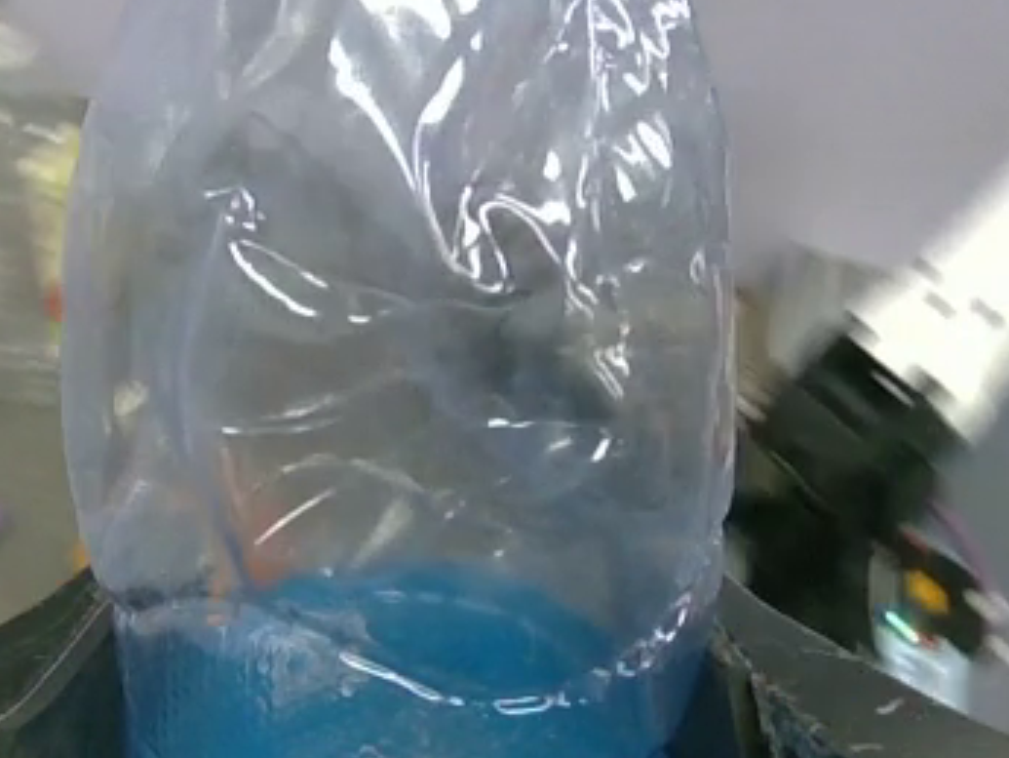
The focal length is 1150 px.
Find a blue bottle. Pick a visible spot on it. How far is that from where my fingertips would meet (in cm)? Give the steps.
Where the fingertips would meet: pixel (405, 541), depth ≈ 14.9 cm
Blue bottle: pixel (399, 364), depth ≈ 8.4 cm
Forward = object depth - fingertip depth = 8.4 - 14.9 = -6.5 cm
Right of the fingertips ≈ -0.1 cm
Down from the fingertips ≈ -2.1 cm
Straight-line distance = sqrt(forward^2 + right^2 + down^2) = sqrt((-6.5)^2 + (-0.1)^2 + (-2.1)^2) = 6.8 cm
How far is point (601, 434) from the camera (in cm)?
8.6
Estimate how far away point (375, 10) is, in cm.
8.2
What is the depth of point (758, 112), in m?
0.807
